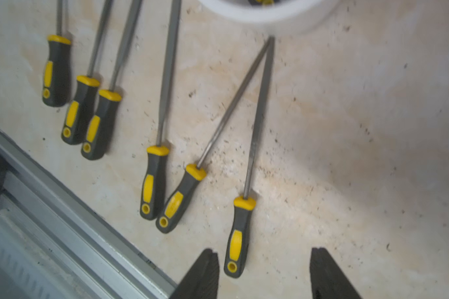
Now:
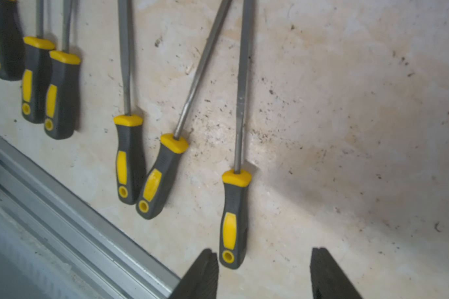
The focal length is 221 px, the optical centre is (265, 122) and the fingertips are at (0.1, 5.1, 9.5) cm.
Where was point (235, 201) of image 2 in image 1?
[242, 221]
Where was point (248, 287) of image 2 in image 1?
[243, 296]
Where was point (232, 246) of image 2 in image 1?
[236, 257]
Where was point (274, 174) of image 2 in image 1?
[273, 201]
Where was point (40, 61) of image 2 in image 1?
[87, 95]
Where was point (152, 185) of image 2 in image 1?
[174, 204]
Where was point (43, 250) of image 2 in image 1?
[47, 260]
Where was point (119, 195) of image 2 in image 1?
[140, 211]
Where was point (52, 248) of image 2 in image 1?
[56, 259]
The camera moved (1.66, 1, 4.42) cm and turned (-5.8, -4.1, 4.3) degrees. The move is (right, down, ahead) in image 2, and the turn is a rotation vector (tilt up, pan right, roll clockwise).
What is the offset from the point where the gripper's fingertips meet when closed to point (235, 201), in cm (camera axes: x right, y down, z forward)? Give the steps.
In image 1: (242, 221)
Lens distortion: small
With the camera's turn undone = (242, 221) rotated by (5.8, 4.1, -4.3) degrees = (265, 196)
Disparity in x = 265 - 235 = 30 px
Pixels from centre = 265 - 265 = 0 px
Depth = (focal length · move right - pixels from centre · move ahead) / disparity = (221 · 1.66 - 0 · 4.42) / 30 = (366.86 - 0) / 30 = 366.86 / 30 = 12.2 cm
Right of the camera ≈ -1.7 cm
Down from the camera ≈ 4.0 cm
Offset = (right, down, depth) - fingertips = (-1.7, 4.0, 12.2) - (0.1, 5.1, 9.5) = (-1.8, -1.1, 2.7) cm
Between the fingers? no
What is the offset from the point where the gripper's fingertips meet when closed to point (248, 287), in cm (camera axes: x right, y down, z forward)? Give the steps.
In image 1: (243, 296)
Lens distortion: small
With the camera's turn undone = (243, 296) rotated by (5.8, 4.1, -4.3) degrees = (271, 262)
Disparity in y = 262 - 287 = -25 px
Pixels from centre = 262 - 122 = 140 px
Depth = (focal length · move down - pixels from centre · move ahead) / disparity = (221 · 1 - 140 · 4.42) / (-25) = (221 - 618.8) / (-25) = -397.8 / (-25) = 15.9 cm
Right of the camera ≈ -1.3 cm
Down from the camera ≈ 11.0 cm
Offset = (right, down, depth) - fingertips = (-1.3, 11.0, 15.9) - (0.1, 5.1, 9.5) = (-1.4, 5.9, 6.4) cm
Between the fingers? no
